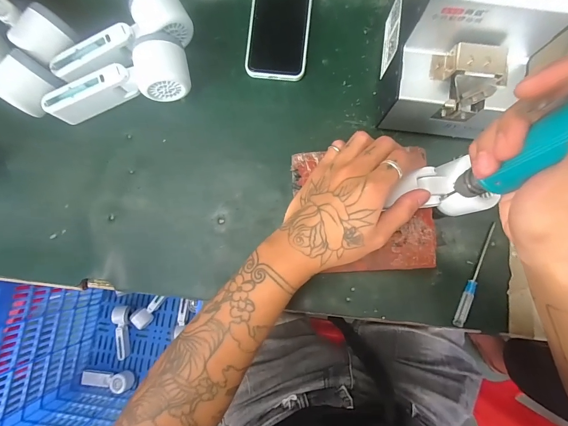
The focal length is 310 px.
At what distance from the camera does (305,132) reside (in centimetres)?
38.9

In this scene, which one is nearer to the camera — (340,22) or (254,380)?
(340,22)

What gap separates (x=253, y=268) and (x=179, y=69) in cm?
24.4

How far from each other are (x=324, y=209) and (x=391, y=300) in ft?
0.52

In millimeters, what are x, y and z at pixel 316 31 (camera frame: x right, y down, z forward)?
(42, -233, 401)

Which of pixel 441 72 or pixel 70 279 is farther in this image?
pixel 70 279

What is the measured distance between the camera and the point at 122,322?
3.391 feet

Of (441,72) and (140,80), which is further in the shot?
(140,80)

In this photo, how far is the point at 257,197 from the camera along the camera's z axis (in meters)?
0.38

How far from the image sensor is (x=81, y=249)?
1.228ft

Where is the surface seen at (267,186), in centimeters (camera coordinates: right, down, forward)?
(-2.0, -3.3, 37.7)

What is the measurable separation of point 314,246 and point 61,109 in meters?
0.33

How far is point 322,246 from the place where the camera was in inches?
10.81

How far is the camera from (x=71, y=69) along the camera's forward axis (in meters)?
0.36

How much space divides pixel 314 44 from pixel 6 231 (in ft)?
1.43

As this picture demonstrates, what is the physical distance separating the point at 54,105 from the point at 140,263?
209mm

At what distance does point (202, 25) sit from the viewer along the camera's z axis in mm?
396

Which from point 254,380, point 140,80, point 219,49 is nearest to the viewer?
point 140,80

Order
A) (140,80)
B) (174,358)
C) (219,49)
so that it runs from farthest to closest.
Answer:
(219,49) → (140,80) → (174,358)

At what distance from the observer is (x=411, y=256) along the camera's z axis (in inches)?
12.78

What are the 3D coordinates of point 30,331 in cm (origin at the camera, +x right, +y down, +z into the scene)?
(-64.2, 30.1, 79.0)

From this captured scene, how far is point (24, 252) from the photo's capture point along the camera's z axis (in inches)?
14.48

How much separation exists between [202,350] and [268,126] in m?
0.26
